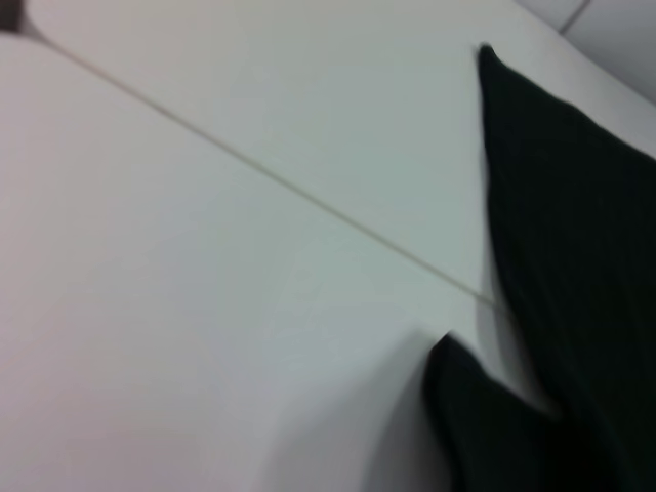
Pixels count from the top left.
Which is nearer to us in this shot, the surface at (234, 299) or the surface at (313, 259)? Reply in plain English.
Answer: Between the surface at (234, 299) and the surface at (313, 259), the one more in the foreground is the surface at (234, 299).
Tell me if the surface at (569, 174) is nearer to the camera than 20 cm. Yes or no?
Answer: no
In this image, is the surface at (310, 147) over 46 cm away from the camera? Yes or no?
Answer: no
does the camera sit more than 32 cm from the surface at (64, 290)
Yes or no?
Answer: no
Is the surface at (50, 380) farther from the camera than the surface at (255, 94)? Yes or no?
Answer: no
